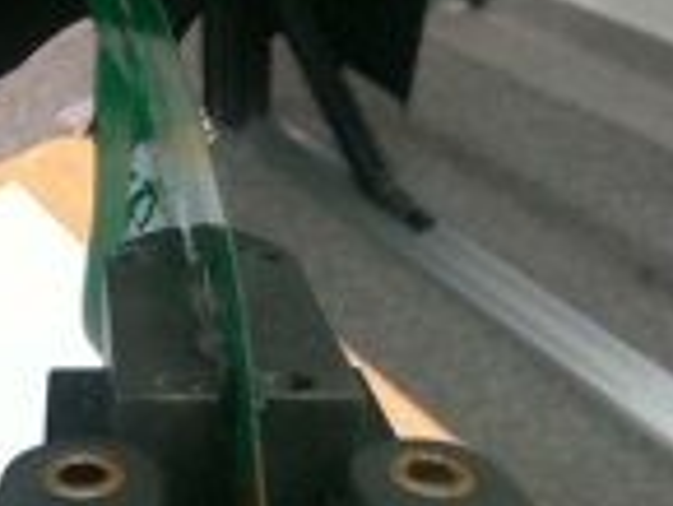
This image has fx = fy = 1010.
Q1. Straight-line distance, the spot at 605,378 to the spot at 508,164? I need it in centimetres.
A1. Roughly 40.7 cm in a straight line.

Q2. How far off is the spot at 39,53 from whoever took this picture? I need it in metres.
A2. Roughly 1.658 m from the viewpoint.

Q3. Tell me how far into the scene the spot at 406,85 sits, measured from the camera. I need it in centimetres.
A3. The depth is 147.3 cm.

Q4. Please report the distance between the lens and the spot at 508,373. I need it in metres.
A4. Depth: 1.296 m.

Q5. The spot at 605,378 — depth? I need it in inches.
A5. About 50.2 in from the camera.

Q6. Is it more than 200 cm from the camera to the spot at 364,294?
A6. No.

